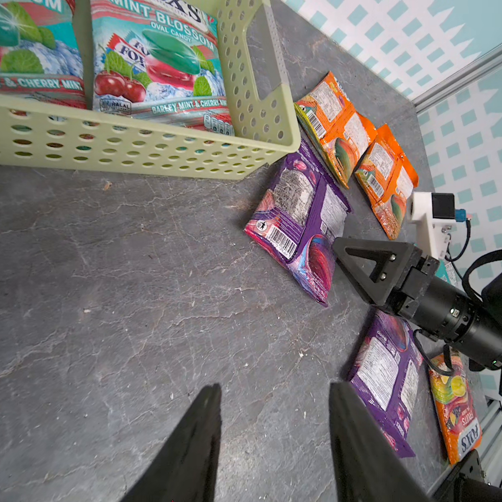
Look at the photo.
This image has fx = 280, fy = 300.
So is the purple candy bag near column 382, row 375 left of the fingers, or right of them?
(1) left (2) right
2
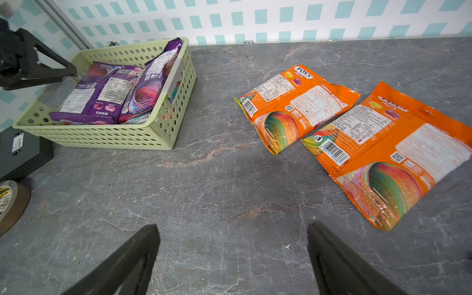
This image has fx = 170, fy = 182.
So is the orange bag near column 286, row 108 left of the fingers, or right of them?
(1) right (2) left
1
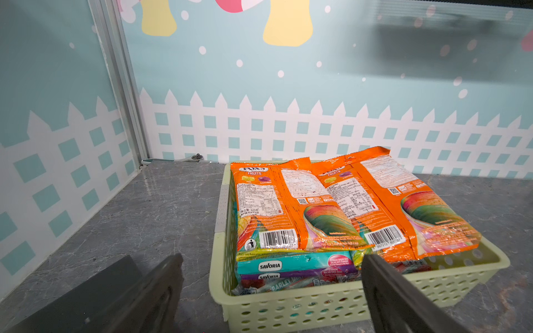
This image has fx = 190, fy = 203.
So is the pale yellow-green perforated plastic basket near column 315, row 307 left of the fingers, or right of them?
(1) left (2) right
2
